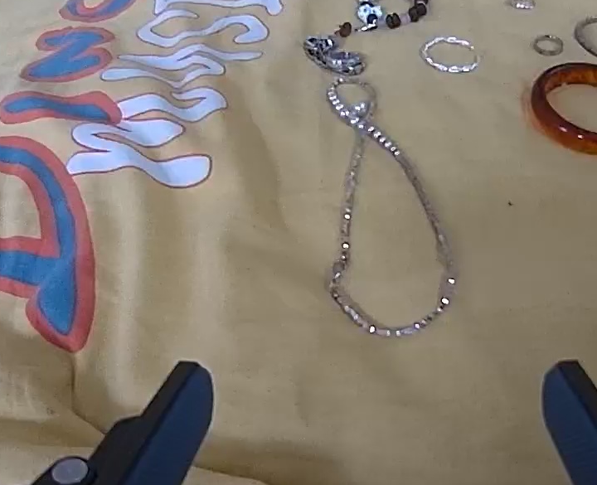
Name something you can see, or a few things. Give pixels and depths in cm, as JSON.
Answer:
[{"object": "yellow bedspread", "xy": [469, 335], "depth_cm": 19.4}]

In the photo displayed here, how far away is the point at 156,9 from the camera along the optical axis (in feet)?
1.311

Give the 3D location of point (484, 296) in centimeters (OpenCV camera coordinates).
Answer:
(7.7, 2.3, 20.2)

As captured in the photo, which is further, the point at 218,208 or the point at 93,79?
the point at 93,79

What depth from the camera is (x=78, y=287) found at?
242mm

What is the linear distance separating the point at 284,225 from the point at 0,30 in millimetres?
493

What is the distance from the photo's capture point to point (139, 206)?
0.860ft

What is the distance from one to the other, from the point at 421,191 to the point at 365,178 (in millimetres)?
29

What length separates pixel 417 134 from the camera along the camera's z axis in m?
0.263

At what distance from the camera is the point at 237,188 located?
0.841 feet

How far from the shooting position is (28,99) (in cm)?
35.5

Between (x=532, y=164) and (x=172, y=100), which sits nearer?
(x=532, y=164)

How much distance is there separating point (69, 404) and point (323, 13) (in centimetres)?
31.2

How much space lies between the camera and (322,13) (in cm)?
35.8

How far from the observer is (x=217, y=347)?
0.694 ft

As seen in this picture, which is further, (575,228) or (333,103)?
(333,103)

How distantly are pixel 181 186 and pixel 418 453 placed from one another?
175 millimetres

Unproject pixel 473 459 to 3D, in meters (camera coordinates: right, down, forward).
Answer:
(0.061, 0.080, 0.167)
